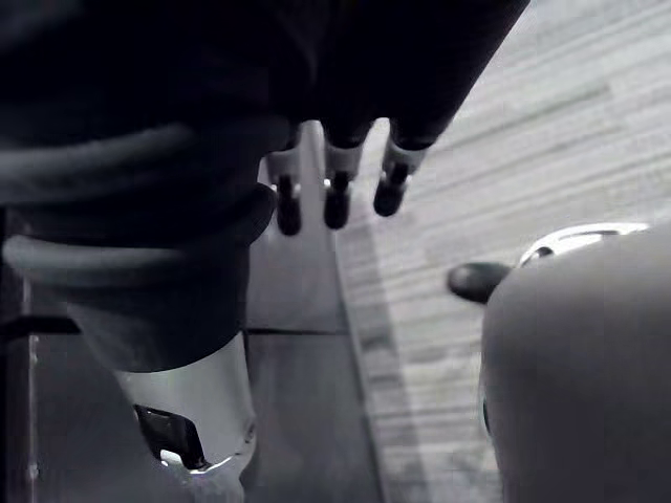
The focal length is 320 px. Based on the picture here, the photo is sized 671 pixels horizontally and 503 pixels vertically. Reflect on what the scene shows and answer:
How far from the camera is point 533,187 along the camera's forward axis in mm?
562

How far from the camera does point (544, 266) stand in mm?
144

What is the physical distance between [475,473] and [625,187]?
0.526 m

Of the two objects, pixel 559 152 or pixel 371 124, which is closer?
pixel 371 124

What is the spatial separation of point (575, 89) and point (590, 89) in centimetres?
2.4

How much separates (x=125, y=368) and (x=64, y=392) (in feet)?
0.257

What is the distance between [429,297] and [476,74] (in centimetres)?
57.0

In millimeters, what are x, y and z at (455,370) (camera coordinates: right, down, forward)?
(227, 191, 562)

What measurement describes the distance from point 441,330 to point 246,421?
0.554 metres

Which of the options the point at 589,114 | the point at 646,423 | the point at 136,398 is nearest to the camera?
the point at 136,398

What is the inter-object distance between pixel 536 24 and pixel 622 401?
30.39 inches

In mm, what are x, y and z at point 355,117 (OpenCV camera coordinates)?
(7, -35, 77)

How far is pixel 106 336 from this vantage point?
0.203 feet

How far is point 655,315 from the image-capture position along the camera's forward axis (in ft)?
0.368

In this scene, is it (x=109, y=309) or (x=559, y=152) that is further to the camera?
(x=559, y=152)

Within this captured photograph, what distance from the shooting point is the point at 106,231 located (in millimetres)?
51

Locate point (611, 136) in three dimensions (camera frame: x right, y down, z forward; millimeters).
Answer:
(473, -211, 522)

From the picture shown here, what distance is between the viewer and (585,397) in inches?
4.77

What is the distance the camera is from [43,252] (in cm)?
5.1

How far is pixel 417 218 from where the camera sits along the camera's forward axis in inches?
25.27

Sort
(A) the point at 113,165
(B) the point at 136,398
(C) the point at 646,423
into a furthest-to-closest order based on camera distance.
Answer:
(C) the point at 646,423 > (B) the point at 136,398 > (A) the point at 113,165

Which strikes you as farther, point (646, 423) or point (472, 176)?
point (472, 176)

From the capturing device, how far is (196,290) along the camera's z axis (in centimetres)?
6.0
